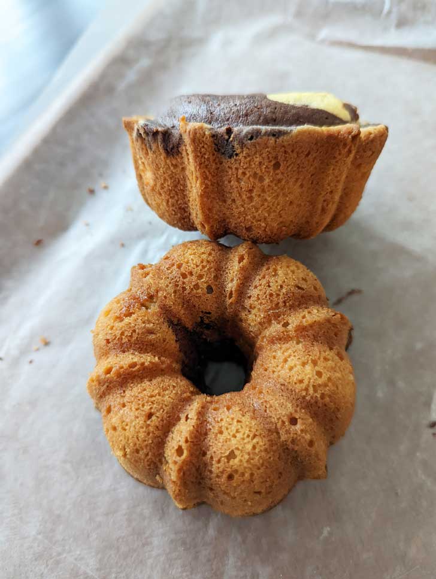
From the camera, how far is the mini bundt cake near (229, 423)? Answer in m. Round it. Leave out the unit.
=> 0.22
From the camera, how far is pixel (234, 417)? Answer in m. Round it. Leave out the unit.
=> 0.22
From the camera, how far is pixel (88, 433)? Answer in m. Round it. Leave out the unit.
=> 0.27
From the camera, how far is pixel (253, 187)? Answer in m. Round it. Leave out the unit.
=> 0.23
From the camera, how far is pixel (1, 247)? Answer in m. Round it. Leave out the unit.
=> 0.31
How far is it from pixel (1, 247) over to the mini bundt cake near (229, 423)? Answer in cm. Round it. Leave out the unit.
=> 16
